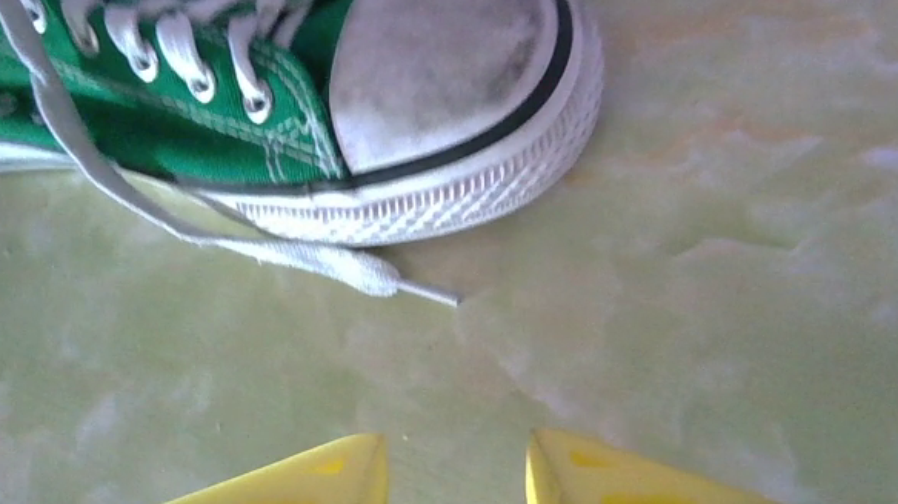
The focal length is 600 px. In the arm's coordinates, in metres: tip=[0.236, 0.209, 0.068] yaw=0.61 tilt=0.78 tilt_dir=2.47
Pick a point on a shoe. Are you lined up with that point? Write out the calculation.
Shoe: pixel (360, 82)
Spot straight below the gripper: (522, 443)
Offset right in the picture ≈ -0.024 m
Offset up in the picture ≈ 0.078 m
Picture right, in the arm's axes = (cos(yaw), sin(yaw)) = (cos(0.61), sin(0.61)) = (0.820, 0.573)
Picture up, in the arm's axes = (-sin(yaw), cos(yaw)) = (-0.573, 0.820)
Move = offset right × picture right + offset up × picture up = -0.024 × (0.820, 0.573) + 0.078 × (-0.573, 0.820) = (-0.064, 0.050) m
Target = tip + move = (0.236, 0.209) + (-0.064, 0.050) = (0.172, 0.259) m
Distance to move = √((-0.064)² + 0.050²) = 0.081 m
Lined up (within 0.02 m)? 0.081 ≥ 0.02, so no
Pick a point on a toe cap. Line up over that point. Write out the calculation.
Toe cap: pixel (449, 31)
Spot straight below the gripper: (522, 443)
Offset right in the picture ≈ -0.003 m
Offset up in the picture ≈ 0.088 m
Picture right, in the arm's axes = (cos(yaw), sin(yaw)) = (cos(0.61), sin(0.61)) = (0.820, 0.573)
Picture up, in the arm's axes = (-sin(yaw), cos(yaw)) = (-0.573, 0.820)
Move = offset right × picture right + offset up × picture up = -0.003 × (0.820, 0.573) + 0.088 × (-0.573, 0.820) = (-0.053, 0.070) m
Target = tip + move = (0.236, 0.209) + (-0.053, 0.070) = (0.183, 0.279) m
Distance to move = √((-0.053)² + 0.070²) = 0.088 m
Lined up before the move (within 0.02 m)? 0.088 ≥ 0.02, so no
